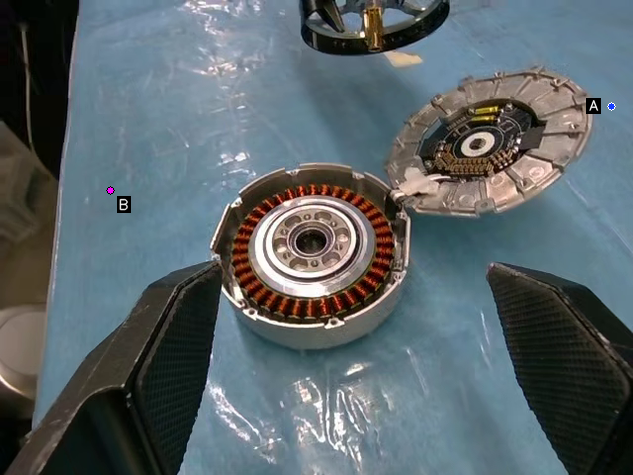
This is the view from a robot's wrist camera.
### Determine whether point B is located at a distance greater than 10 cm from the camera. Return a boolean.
True

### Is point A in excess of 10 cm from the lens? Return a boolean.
True

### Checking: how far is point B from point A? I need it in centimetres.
35.7 cm

